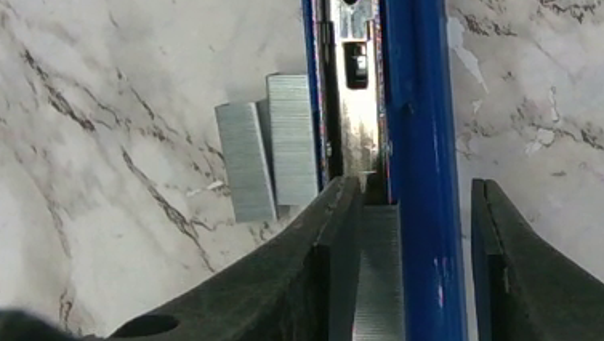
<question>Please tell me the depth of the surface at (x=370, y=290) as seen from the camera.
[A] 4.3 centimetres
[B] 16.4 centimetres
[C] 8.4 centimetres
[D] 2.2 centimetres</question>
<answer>B</answer>
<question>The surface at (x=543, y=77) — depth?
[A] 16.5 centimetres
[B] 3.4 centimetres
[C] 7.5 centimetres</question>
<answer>A</answer>
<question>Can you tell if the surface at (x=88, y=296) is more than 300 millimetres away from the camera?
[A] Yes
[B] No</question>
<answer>B</answer>
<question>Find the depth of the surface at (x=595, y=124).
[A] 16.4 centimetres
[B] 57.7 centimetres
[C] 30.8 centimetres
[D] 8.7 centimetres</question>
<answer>A</answer>
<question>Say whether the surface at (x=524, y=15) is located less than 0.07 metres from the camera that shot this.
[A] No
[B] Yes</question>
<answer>A</answer>
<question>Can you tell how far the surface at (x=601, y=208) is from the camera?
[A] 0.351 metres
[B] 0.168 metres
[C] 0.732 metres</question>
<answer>B</answer>
